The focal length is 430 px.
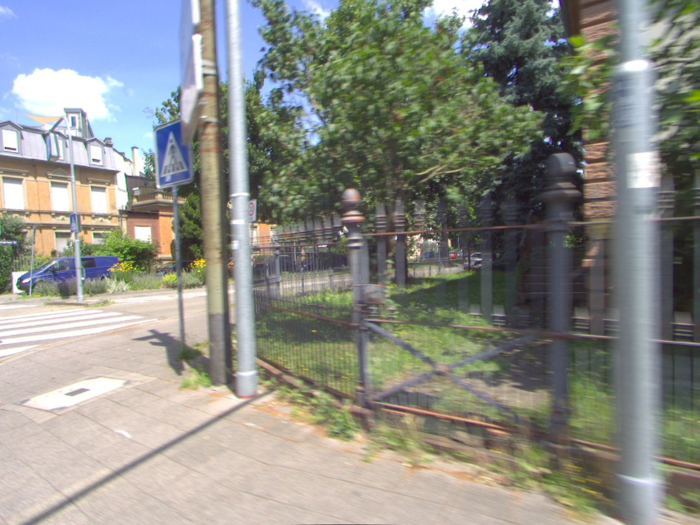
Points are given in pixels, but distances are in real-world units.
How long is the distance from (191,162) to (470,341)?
418 centimetres

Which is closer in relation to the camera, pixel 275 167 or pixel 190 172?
pixel 190 172

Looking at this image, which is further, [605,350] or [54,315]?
[54,315]

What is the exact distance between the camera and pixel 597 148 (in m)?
5.46

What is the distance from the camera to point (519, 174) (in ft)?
52.2

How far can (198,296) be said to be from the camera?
15.9m

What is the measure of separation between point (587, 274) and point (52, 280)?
24.9 metres

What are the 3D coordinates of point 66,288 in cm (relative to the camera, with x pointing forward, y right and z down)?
(1838, -1228, 110)

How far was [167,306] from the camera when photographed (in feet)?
43.0

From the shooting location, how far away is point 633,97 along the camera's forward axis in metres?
1.90

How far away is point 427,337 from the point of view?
5.49 m

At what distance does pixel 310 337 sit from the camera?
5.65 metres

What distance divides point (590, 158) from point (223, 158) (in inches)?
177

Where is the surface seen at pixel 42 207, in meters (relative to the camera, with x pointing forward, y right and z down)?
(27.66, -20.02, -3.46)

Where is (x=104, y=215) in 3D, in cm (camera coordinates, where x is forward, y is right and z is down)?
(3111, -1791, -326)

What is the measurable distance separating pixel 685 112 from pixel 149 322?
10.3 metres

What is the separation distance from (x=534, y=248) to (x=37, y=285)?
2395 cm

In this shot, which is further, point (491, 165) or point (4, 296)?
point (4, 296)

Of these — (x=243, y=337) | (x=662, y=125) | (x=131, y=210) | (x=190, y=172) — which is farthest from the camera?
(x=131, y=210)

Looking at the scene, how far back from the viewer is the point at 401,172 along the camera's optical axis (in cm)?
535

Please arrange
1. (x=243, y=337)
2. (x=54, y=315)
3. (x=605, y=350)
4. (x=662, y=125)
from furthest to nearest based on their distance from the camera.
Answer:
1. (x=54, y=315)
2. (x=243, y=337)
3. (x=605, y=350)
4. (x=662, y=125)

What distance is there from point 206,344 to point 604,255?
5.50 meters

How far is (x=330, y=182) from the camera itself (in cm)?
504
